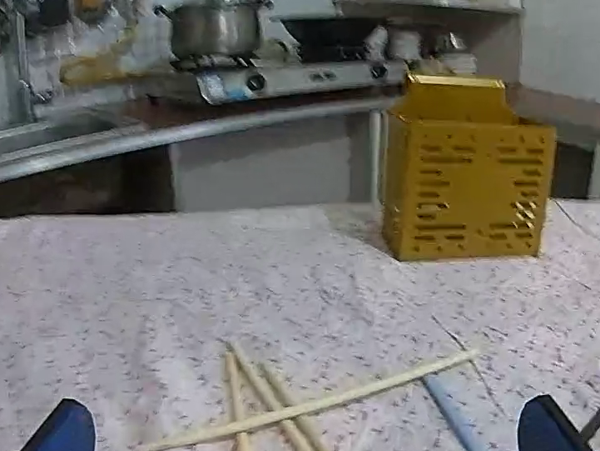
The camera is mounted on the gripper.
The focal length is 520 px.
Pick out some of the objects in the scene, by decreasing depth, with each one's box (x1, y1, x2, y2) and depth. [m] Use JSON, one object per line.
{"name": "gas stove", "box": [145, 59, 408, 104], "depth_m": 1.116}
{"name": "yellow utensil holder", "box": [383, 75, 556, 261], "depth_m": 0.442}

